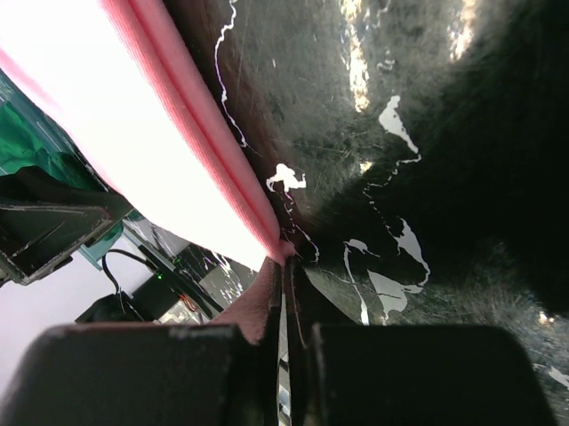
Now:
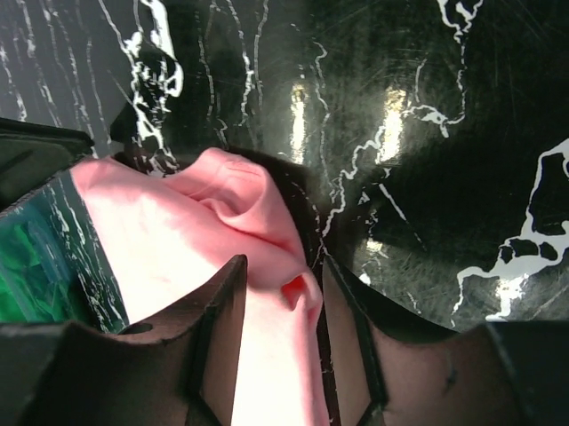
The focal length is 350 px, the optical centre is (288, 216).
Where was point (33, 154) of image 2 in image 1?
out of view
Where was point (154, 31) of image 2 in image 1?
out of view
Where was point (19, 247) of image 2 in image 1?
[16, 130]
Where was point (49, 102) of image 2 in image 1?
out of view
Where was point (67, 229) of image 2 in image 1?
hidden
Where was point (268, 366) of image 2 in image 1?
out of view
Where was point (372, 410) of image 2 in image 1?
on the gripper
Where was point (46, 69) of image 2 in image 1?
out of view
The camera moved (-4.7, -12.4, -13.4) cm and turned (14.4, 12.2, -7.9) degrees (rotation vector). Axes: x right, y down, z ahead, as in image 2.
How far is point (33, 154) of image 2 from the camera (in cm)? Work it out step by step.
Match in image 1: out of view, so can't triangulate
Depth by eye ≈ 24.1 cm
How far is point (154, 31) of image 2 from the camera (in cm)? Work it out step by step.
Match in image 1: out of view, so can't triangulate
Depth by eye ≈ 18.7 cm
